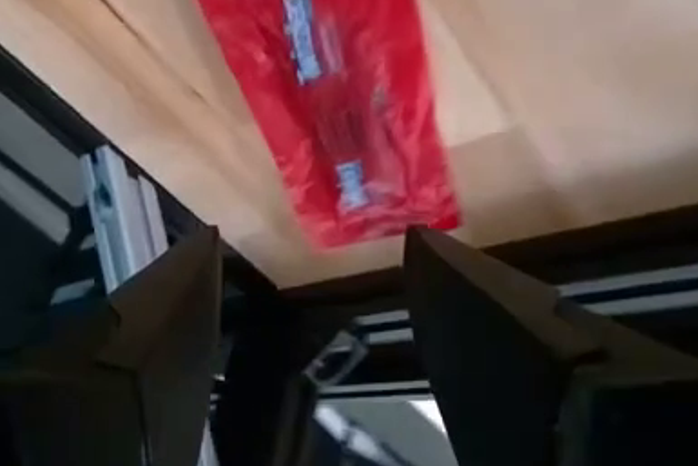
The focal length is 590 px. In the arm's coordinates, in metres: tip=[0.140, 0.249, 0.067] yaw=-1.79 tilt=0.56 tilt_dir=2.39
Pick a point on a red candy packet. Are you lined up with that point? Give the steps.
Red candy packet: pixel (332, 91)
Spot straight below the gripper: (385, 43)
Gap right in the image ≈ -0.012 m
Gap up in the image ≈ -0.017 m
Image right, in the arm's axes = (cos(yaw), sin(yaw)) = (cos(-1.79), sin(-1.79)) = (-0.217, -0.976)
Image up, in the arm's axes = (-sin(yaw), cos(yaw)) = (0.976, -0.217)
Move = gap right * image right + gap up * image up = -0.012 * (-0.217, -0.976) + (-0.017) * (0.976, -0.217) = (-0.014, 0.015) m
Goal = tip + move = (0.140, 0.249) + (-0.014, 0.015) = (0.126, 0.264) m
Distance to move = sqrt((-0.014)^2 + 0.015^2) = 0.021 m
Lined up (within 0.02 m)? 0.021 >= 0.02, so no
